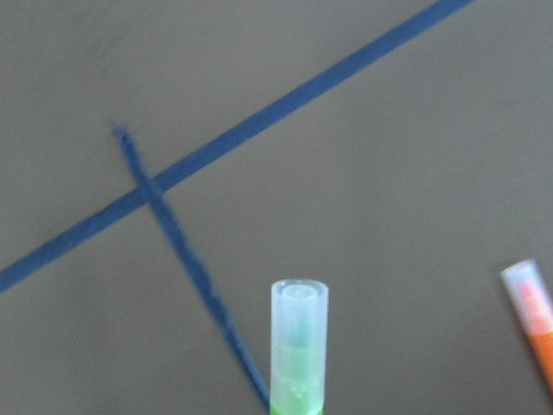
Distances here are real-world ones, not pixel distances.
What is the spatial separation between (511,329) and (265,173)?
0.143 meters

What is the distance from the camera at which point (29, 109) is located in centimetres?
22.7

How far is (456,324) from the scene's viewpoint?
0.249m

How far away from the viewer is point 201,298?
9.39 inches

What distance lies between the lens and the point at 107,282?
0.770 ft

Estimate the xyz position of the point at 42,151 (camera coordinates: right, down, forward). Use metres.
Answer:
(-0.108, -0.026, 0.228)

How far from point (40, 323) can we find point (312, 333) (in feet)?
0.536

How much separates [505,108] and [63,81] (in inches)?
8.21

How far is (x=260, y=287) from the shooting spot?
0.240 meters

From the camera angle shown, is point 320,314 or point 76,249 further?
point 76,249

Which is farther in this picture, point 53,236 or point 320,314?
point 53,236

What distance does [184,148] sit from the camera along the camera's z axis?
233 mm

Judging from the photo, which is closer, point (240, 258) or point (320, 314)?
point (320, 314)

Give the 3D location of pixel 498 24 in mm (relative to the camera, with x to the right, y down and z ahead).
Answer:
(105, -87, 241)

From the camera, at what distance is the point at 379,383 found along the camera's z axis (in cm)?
24.8

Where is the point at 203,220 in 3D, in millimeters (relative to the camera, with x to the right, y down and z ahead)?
(-34, 6, 236)

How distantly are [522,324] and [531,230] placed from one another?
0.046 meters

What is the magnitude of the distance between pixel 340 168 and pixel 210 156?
6.2 cm

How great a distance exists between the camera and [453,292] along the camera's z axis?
0.248 metres

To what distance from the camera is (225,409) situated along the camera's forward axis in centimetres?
24.3

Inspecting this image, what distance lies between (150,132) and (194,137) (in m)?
0.020
